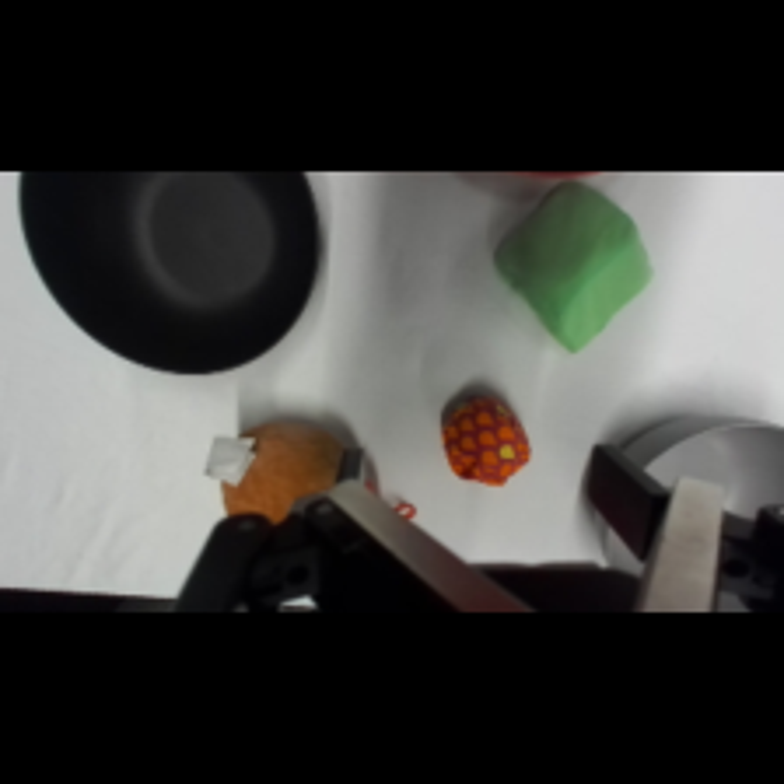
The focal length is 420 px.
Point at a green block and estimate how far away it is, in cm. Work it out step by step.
Pixel: (575, 264)
Edges: (528, 213), (622, 307)
Size in pixels = sqrt((622 - 528)^2 + (307 - 213)^2) = 133 px
True size ≈ 9.8 cm
Depth = focal length * true size / size in pixels = 420 * 9.8 / 133 = 30.9 cm
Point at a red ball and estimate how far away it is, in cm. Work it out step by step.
Pixel: (484, 439)
Edges: (445, 456), (517, 420)
Size in pixels = sqrt((517 - 445)^2 + (456 - 420)^2) = 80 px
True size ≈ 6.1 cm
Depth = focal length * true size / size in pixels = 420 * 6.1 / 80 = 32.0 cm
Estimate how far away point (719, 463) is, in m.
0.37
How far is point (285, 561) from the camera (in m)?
0.10
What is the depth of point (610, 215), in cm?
28.0
